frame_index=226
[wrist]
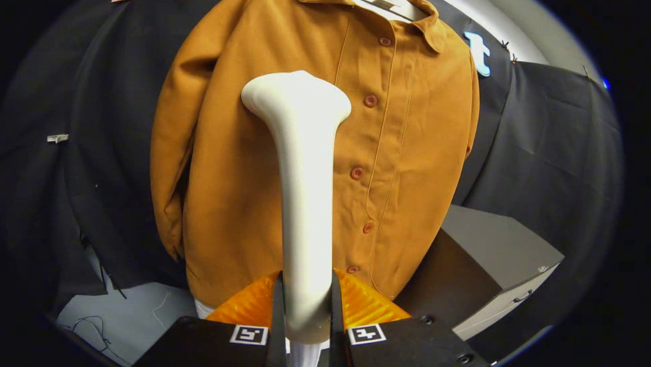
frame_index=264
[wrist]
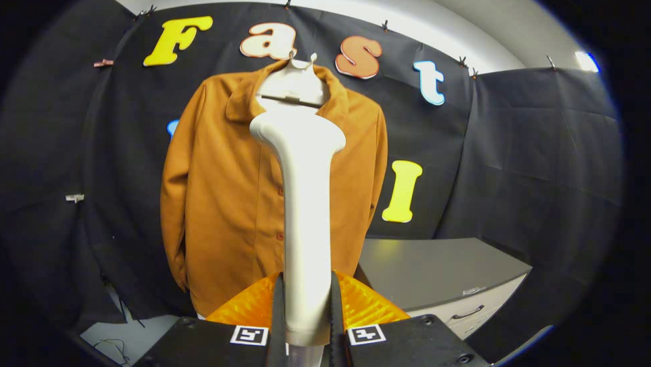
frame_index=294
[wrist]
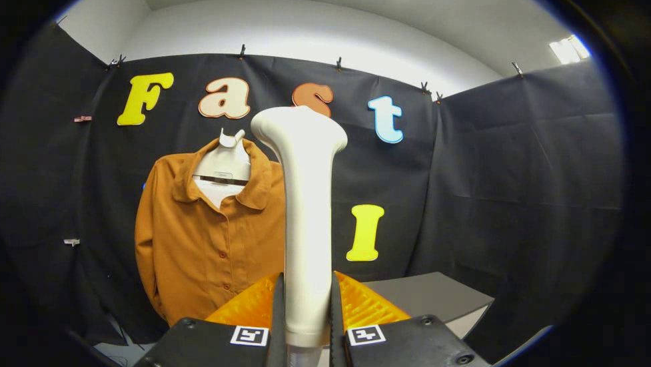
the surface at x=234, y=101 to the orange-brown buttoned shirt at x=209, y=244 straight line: 710 mm.
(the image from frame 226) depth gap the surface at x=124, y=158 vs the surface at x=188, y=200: 245 mm.
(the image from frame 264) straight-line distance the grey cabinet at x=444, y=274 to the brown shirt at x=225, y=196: 501 mm.
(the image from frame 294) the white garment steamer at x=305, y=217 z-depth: 127 mm.
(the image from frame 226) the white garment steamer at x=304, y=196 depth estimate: 127 mm.
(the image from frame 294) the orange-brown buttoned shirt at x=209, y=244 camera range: 426 mm.
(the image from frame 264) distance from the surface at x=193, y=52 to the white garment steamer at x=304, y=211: 937 mm.
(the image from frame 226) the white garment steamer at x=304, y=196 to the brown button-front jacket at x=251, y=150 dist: 126 mm.
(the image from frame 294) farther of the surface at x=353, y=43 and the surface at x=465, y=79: The surface at x=465, y=79.
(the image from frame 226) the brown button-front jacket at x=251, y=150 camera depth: 222 mm.
